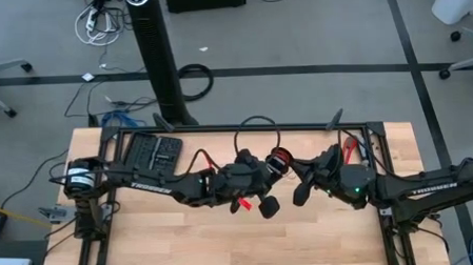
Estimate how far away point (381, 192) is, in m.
0.780
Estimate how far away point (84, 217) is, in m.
0.864
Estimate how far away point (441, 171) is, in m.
0.733
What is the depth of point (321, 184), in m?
0.829
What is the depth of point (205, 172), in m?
0.800
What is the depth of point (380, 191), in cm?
78.2
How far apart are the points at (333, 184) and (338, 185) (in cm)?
1.4
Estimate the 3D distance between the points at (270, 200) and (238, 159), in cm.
15.0
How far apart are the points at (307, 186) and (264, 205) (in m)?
0.113
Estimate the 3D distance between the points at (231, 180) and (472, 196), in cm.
55.8
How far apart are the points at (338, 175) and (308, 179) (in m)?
0.074
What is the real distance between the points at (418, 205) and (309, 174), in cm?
31.0
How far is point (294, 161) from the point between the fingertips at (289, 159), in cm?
2.0
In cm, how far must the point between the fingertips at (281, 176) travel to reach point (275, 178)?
3.2
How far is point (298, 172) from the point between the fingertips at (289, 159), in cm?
4.5
